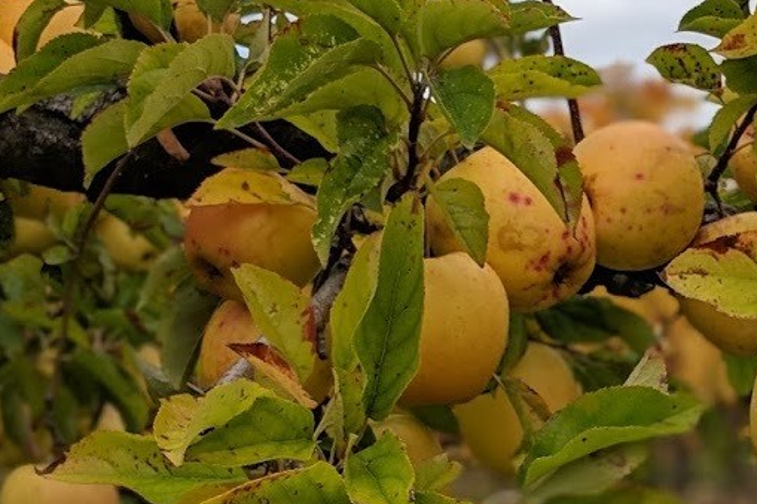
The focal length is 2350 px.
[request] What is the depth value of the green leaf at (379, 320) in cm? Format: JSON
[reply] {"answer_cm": 80.7}
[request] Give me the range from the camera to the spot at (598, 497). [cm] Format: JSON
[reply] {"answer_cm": 97.1}
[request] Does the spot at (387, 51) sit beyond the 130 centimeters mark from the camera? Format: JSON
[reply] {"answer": false}
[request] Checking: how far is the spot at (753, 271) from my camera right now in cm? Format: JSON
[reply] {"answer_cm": 84.1}
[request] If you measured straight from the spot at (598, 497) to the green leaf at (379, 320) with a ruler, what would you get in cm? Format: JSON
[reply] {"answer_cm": 19.3}
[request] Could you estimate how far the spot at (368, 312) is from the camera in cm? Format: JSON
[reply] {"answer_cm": 80.3}
